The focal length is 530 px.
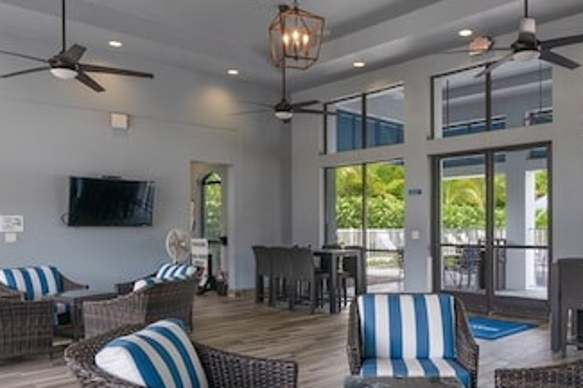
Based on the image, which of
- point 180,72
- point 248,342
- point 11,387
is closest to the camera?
point 11,387

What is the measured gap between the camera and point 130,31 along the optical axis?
771 cm

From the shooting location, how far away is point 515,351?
5.04 meters

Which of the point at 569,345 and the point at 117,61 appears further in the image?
the point at 117,61

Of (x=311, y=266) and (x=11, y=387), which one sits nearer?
(x=11, y=387)

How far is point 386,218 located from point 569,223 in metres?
3.33

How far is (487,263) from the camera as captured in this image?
24.6 feet

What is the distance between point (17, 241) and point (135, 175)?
6.30 feet

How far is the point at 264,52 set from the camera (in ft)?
29.8

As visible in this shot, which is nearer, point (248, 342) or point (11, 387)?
point (11, 387)

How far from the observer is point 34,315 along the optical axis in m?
5.16

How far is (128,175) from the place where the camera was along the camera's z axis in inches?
338

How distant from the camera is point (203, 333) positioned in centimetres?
642

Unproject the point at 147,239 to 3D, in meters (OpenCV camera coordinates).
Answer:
(-2.24, 0.76, 8.73)

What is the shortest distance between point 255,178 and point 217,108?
4.69 ft

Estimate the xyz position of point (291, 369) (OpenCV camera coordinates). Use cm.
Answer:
(1, 86, 255)

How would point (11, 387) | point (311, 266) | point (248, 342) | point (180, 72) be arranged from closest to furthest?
point (11, 387) < point (248, 342) < point (311, 266) < point (180, 72)

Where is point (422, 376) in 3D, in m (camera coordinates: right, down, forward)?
(0.70, 0.98, 2.71)

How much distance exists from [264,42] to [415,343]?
6633 millimetres

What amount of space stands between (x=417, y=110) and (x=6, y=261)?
20.3 feet

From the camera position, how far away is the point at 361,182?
372 inches

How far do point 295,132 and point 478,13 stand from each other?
4803 millimetres

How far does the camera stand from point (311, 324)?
681 centimetres
